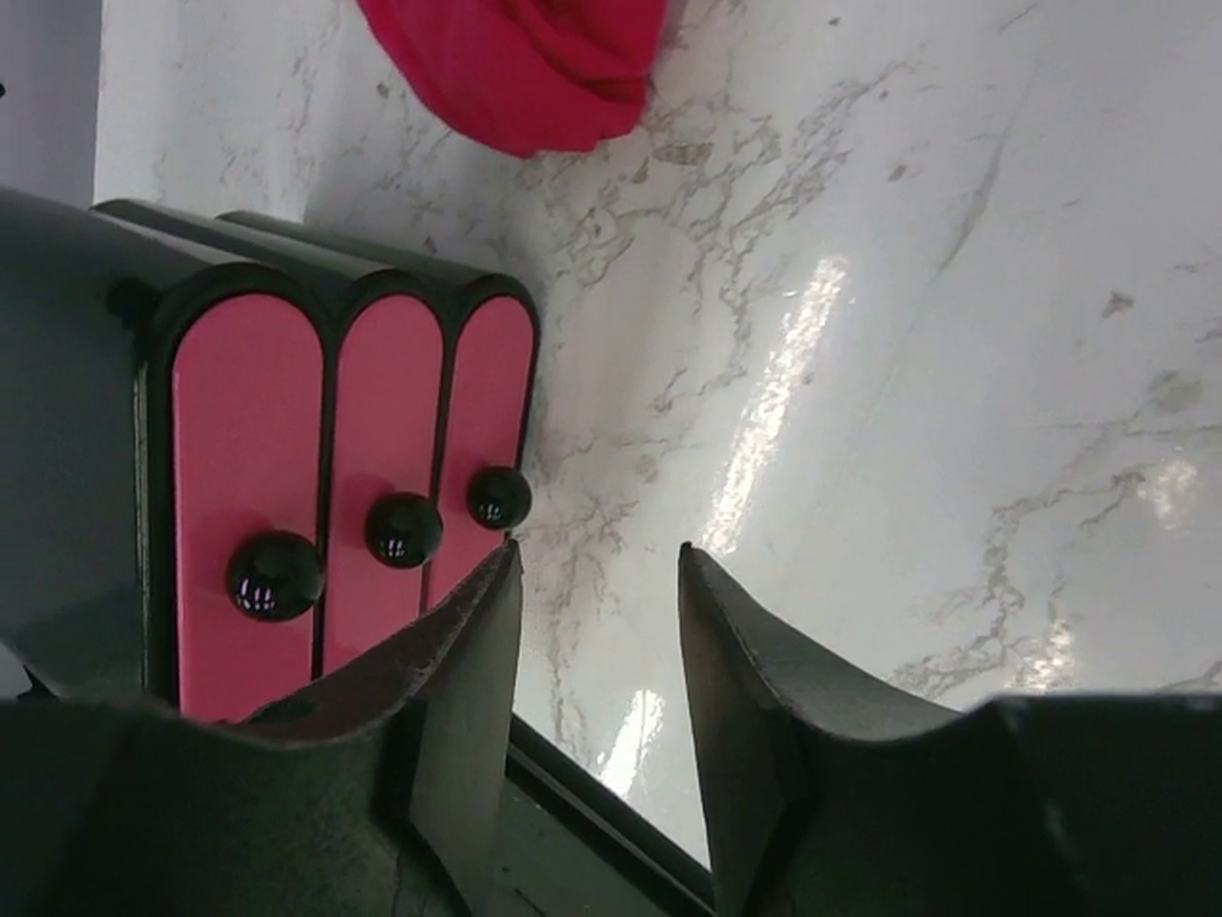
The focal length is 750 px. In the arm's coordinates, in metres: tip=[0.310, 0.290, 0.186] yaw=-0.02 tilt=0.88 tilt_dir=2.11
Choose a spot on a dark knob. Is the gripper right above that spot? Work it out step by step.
Dark knob: pixel (273, 568)
Going straight down, the gripper lands at: (838, 457)
Error right in the picture ≈ -0.136 m
Error up in the picture ≈ -0.028 m
Picture right, in the arm's axes = (cos(yaw), sin(yaw)) = (cos(-0.02), sin(-0.02)) = (1.000, -0.020)
Picture up, in the arm's axes = (-sin(yaw), cos(yaw)) = (0.020, 1.000)
Move = error right × picture right + error up × picture up = -0.136 × (1.000, -0.020) + (-0.028) × (0.020, 1.000) = (-0.137, -0.025) m
Target = tip + move = (0.310, 0.290) + (-0.137, -0.025) = (0.173, 0.265) m
Length of the move = √((-0.137)² + (-0.025)²) = 0.139 m
Lined up (within 0.02 m)? 0.139 ≥ 0.02, so no
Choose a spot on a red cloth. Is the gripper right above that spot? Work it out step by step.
Red cloth: pixel (527, 77)
Going straight down, the gripper lands at: (838, 457)
Error right in the picture ≈ -0.104 m
Error up in the picture ≈ 0.143 m
Picture right, in the arm's axes = (cos(yaw), sin(yaw)) = (cos(-0.02), sin(-0.02)) = (1.000, -0.020)
Picture up, in the arm's axes = (-sin(yaw), cos(yaw)) = (0.020, 1.000)
Move = error right × picture right + error up × picture up = -0.104 × (1.000, -0.020) + 0.143 × (0.020, 1.000) = (-0.101, 0.145) m
Target = tip + move = (0.310, 0.290) + (-0.101, 0.145) = (0.209, 0.435) m
Length of the move = √((-0.101)² + 0.145²) = 0.177 m
Lined up (within 0.02 m)? 0.177 ≥ 0.02, so no
